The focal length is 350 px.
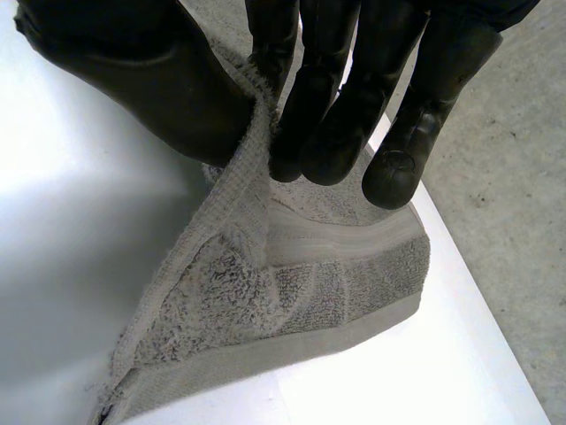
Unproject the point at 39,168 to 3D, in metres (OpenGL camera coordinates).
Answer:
(-0.118, 0.020, -0.169)

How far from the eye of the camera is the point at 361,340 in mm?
278

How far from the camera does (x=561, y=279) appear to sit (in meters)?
0.551

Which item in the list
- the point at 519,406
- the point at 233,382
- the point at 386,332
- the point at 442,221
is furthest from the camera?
the point at 442,221

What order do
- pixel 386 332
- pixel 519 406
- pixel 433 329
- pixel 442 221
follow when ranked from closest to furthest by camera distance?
pixel 386 332 → pixel 433 329 → pixel 519 406 → pixel 442 221

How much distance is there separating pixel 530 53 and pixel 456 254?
1.160 feet

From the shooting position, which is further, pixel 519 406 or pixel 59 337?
pixel 519 406

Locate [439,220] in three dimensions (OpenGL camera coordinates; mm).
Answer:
(294, -19, -641)

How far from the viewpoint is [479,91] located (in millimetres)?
614

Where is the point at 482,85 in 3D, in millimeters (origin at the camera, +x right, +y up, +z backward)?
(358, 219, -611)

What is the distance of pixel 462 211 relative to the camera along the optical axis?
25.16 inches

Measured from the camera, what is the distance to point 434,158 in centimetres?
66.7

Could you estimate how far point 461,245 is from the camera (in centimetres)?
64.1

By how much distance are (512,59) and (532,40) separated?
3.6 cm

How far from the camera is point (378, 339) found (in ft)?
1.001

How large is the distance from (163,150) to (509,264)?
611 millimetres

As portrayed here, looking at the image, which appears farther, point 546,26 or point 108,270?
point 546,26

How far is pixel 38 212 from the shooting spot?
6.28 inches

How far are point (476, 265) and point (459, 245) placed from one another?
0.044 metres

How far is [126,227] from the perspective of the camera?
0.609 ft

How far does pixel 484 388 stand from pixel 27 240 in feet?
1.646

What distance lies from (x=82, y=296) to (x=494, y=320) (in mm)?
665
